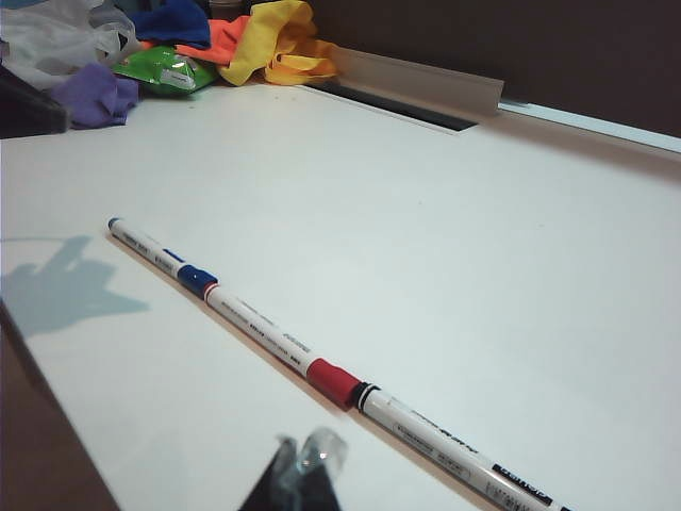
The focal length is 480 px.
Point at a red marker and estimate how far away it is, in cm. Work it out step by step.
Location: (282, 341)
Opposite edges: (321, 394), (339, 367)
Span in the image = sqrt((339 - 321)**2 + (394 - 367)**2) = 32 px
Actual span ~ 1.9 cm
Distance from the camera = focal length * actual span / span in the image = 480 * 1.9 / 32 = 28.5 cm
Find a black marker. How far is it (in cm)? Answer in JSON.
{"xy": [447, 441], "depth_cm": 24.4}
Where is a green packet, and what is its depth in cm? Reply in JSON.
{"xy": [171, 69], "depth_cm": 78.7}
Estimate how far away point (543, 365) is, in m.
0.307
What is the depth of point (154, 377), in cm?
29.5
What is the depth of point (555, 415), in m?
0.274
